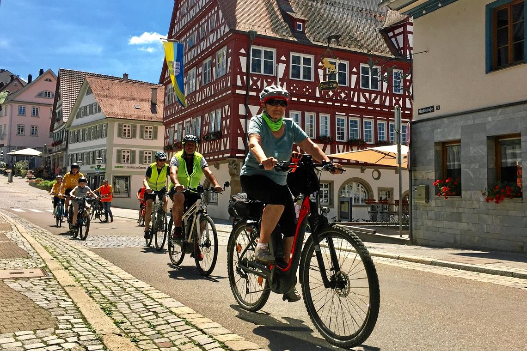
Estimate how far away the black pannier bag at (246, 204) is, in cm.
469.5
